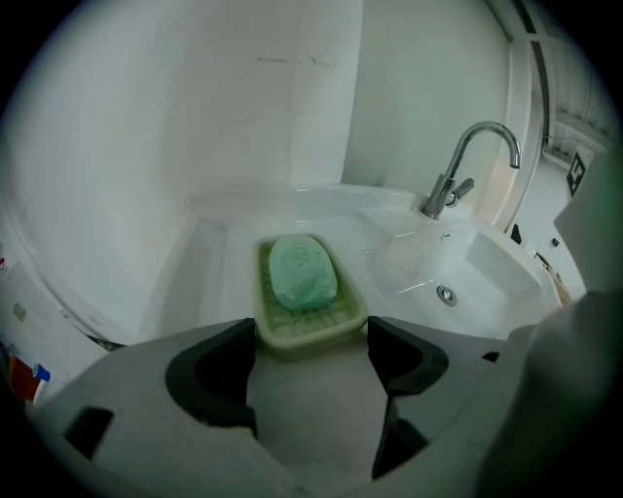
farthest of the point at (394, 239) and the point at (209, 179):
the point at (394, 239)
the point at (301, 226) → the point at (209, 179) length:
0.157 m
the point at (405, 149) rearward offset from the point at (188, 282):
0.286 m
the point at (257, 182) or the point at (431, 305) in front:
the point at (257, 182)
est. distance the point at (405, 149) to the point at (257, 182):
0.487 m
